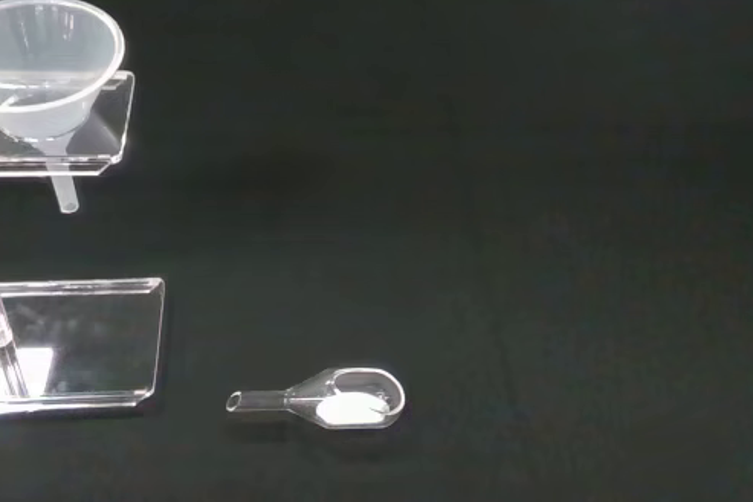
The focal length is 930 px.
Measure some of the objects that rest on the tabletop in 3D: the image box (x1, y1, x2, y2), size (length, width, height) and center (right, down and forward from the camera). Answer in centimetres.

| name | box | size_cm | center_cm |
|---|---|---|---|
| clear plastic scoop | [226, 368, 405, 429] | [10.5, 2.9, 1.8] | [-3.7, 8.9, 57.2] |

